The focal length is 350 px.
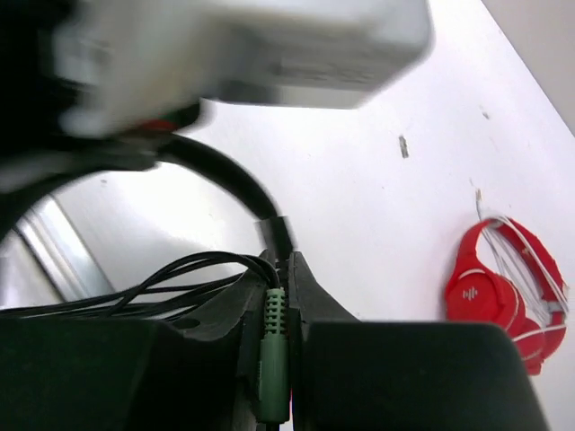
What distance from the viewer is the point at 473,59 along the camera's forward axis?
21.74 inches

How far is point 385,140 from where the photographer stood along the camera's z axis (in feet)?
1.539

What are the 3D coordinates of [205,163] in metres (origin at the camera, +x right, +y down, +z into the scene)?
(-0.045, -0.025, 0.178)

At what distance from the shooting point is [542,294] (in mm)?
483

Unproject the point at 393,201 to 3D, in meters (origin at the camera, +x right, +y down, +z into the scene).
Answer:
(0.125, -0.015, 0.452)

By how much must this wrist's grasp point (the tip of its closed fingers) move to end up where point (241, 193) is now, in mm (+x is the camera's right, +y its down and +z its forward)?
(-22, -29, 34)

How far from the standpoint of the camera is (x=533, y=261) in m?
0.474

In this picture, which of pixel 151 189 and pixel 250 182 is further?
pixel 151 189

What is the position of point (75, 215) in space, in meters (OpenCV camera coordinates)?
(-0.216, 0.003, 0.342)

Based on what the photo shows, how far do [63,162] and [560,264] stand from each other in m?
0.625

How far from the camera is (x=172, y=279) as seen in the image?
1.170 ft

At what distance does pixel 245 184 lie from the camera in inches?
7.19

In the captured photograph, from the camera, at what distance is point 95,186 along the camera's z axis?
353 mm

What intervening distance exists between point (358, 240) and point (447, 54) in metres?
0.339

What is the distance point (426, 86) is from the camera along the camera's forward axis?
1.677 ft

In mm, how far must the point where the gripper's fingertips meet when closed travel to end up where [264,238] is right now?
38

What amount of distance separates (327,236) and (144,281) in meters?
0.202

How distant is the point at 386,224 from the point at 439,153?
0.459 ft

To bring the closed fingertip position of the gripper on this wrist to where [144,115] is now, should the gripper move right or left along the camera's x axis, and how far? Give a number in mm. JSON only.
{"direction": "left", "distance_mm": 28}

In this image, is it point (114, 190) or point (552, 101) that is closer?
point (114, 190)

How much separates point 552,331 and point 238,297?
0.517 m

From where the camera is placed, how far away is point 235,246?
0.381m

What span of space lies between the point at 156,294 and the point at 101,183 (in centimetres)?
12.5

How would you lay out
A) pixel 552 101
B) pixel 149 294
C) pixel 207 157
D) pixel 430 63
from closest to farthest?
pixel 207 157 → pixel 149 294 → pixel 430 63 → pixel 552 101

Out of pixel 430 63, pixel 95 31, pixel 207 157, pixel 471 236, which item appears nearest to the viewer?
pixel 95 31

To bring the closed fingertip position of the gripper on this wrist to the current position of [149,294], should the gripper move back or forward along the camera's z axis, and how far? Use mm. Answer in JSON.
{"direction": "forward", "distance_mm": 198}

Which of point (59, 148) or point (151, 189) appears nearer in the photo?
point (59, 148)
